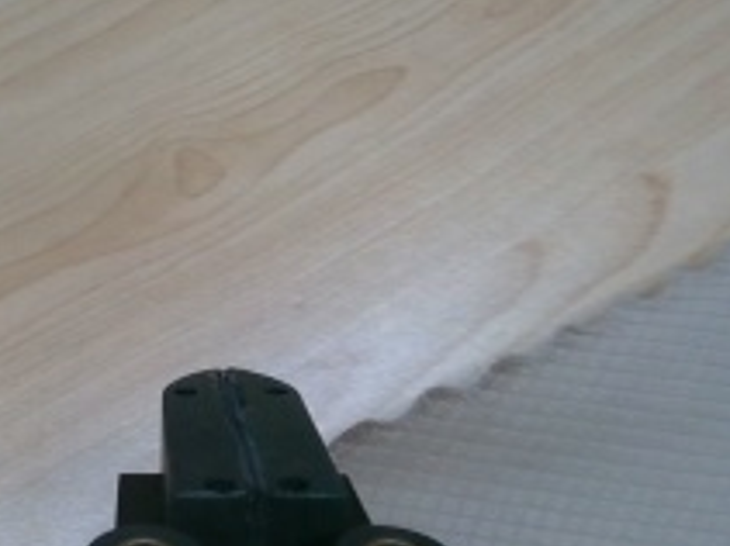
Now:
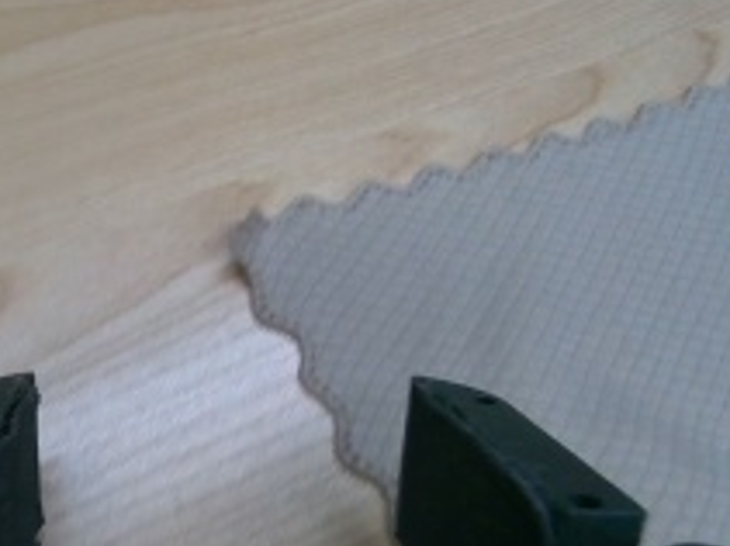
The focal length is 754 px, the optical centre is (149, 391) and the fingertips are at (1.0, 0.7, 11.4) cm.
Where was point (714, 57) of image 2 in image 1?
[665, 203]
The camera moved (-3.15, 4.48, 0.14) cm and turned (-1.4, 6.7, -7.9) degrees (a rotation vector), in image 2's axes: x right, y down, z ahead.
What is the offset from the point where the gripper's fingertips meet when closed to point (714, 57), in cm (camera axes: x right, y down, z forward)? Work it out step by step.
Match in image 1: (665, 203)
Lens distortion: small
Without the rotation = (665, 203) rotated by (1.4, -6.7, 7.9) degrees = (567, 260)
Disparity in y = 260 − 57 = 203 px
Pixels from centre = 260 − 391 = -131 px
Depth = (focal length × move down − pixels from centre × move ahead) ÷ disparity = (754 × 4.48 − (-131) × 0.14) ÷ 203 = (3377.92 − (-18.34)) ÷ 203 = 3396.26 ÷ 203 = 16.7 cm
Right of the camera ≈ 12.7 cm
Down from the camera ≈ -7.5 cm
Offset = (right, down, depth) − fingertips = (12.7, -7.5, 16.7) − (1.0, 0.7, 11.4) = (11.7, -8.2, 5.3) cm
If I closed now, would that point be between the fingertips? no
